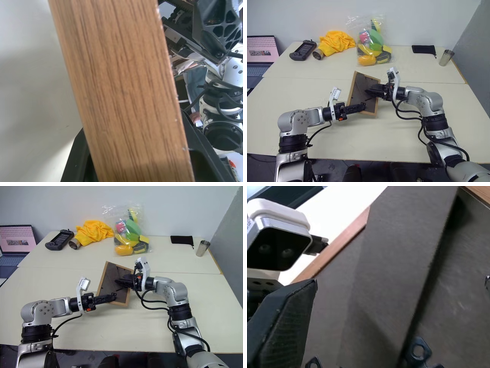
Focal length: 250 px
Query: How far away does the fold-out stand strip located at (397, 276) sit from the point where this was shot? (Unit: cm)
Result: 14.5cm
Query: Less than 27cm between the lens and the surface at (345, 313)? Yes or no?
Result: Yes
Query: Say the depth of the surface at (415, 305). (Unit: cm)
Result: 13.7cm
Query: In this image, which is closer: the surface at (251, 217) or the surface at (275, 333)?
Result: The surface at (275, 333)
